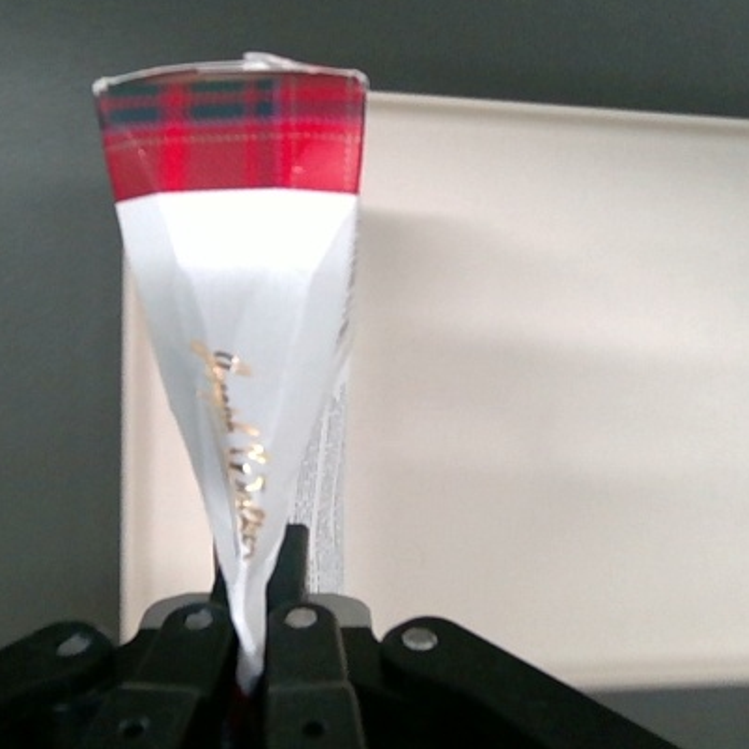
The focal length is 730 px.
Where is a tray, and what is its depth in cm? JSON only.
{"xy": [628, 456], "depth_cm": 33.9}
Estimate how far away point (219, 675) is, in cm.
10.3
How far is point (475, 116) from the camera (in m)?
0.31
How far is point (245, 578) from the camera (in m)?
0.12
